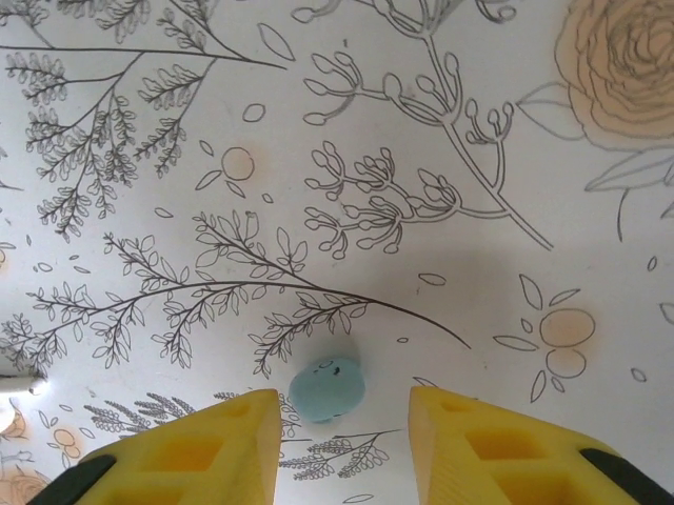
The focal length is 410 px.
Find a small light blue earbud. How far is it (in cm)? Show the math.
Pixel: (329, 388)
Opposite edges: (293, 405), (361, 373)
Size in pixels = √((361 - 293)² + (405 - 373)²) = 75 px
Physical size ≈ 2.2 cm
Distance = focal length × physical size / size in pixels = 410 × 2.2 / 75 = 12.0 cm
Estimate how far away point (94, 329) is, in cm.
13.6
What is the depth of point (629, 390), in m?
0.10
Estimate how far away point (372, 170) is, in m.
0.10
